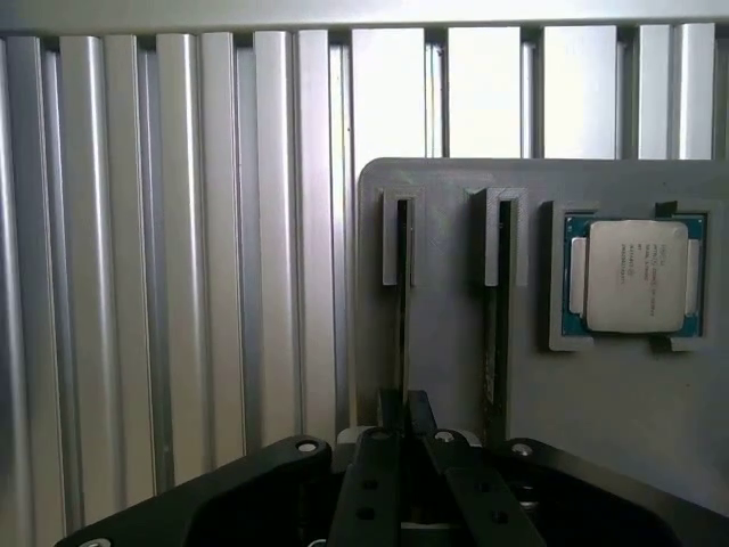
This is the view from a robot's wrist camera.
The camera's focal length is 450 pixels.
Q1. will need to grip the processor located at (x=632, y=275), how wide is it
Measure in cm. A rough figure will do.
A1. Looks like 5 cm.

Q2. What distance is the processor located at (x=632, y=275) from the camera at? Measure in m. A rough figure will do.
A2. 0.17 m or so.

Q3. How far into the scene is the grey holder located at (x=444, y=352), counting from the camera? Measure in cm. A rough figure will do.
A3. Roughly 18 cm from the viewpoint.

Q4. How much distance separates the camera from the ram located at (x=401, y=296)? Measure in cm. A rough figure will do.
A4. Looks like 17 cm.

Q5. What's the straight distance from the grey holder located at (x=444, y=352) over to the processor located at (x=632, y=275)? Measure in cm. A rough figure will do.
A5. 8 cm or so.

